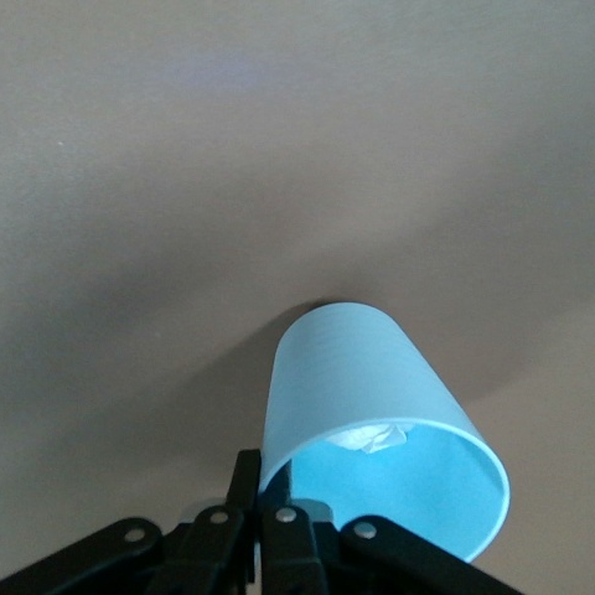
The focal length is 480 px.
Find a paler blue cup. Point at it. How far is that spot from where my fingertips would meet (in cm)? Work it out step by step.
Where the fingertips would meet: pixel (265, 474), depth ≈ 16.4 cm
Paler blue cup: pixel (352, 383), depth ≈ 14.7 cm
Ahead = object depth - fingertip depth = 14.7 - 16.4 = -1.7 cm
Right of the fingertips ≈ 2.8 cm
Down from the fingertips ≈ -3.4 cm
Straight-line distance = √(ahead² + right² + down²) = √((-1.7)² + 2.8² + (-3.4)²) = 4.7 cm
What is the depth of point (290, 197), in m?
0.197
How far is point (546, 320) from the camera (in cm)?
22.1
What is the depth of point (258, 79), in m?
0.179
